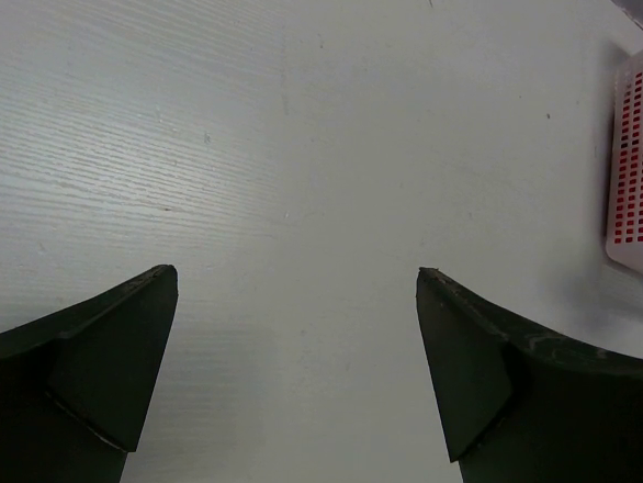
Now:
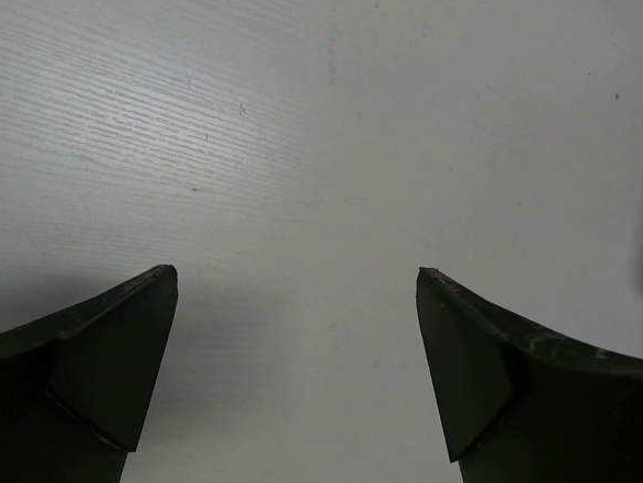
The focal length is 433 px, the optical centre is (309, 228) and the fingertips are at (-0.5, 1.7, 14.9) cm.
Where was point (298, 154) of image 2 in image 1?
[260, 175]
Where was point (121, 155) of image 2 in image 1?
[99, 181]
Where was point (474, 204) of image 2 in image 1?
[428, 216]
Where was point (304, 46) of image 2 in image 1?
[259, 83]
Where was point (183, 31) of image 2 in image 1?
[151, 73]
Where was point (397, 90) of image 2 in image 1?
[347, 117]
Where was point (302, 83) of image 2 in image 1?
[259, 114]
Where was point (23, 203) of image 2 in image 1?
[12, 227]
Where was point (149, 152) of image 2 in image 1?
[124, 177]
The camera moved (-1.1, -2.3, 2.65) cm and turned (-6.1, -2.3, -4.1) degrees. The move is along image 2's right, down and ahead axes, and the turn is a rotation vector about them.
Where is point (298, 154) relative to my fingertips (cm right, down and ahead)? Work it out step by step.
In image 1: (260, 175)
Lens distortion: small
With the camera's turn undone = (260, 175) rotated by (6.1, 2.3, 4.1) degrees = (282, 125)
Parallax in y = 125 - 154 = -29 px
Pixels from centre = 125 - 228 = -103 px
Depth = (focal length * move down - pixels from centre * move ahead) / parallax = (433 * (-2.3) - (-103) * 2.65) / (-29) = (-995.9 - (-272.95)) / (-29) = -722.95 / (-29) = 24.9 cm
Right of the camera = (x - centre x) * depth / focal length = (298 - 309) * 24.9 / 433 = -0.6 cm
Down from the camera = (y - centre y) * depth / focal length = (154 - 228) * 24.9 / 433 = -4.3 cm
Offset = (right, down, depth) - fingertips = (-0.6, -4.3, 24.9) - (-0.5, 1.7, 14.9) = (-0.1, -6.0, 10.0) cm
Between the fingers? no
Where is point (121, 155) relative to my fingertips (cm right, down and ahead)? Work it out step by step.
In image 1: (99, 181)
Lens distortion: small
With the camera's turn undone = (99, 181) rotated by (6.1, 2.3, 4.1) degrees = (122, 121)
Parallax in y = 121 - 155 = -34 px
Pixels from centre = 121 - 228 = -107 px
Depth = (focal length * move down - pixels from centre * move ahead) / parallax = (433 * (-2.3) - (-107) * 2.65) / (-34) = (-995.9 - (-283.55)) / (-34) = -712.35 / (-34) = 21.0 cm
Right of the camera = (x - centre x) * depth / focal length = (121 - 309) * 21.0 / 433 = -9.1 cm
Down from the camera = (y - centre y) * depth / focal length = (155 - 228) * 21.0 / 433 = -3.5 cm
Offset = (right, down, depth) - fingertips = (-9.1, -3.5, 21.0) - (-0.5, 1.7, 14.9) = (-8.6, -5.2, 6.1) cm
Between the fingers? no
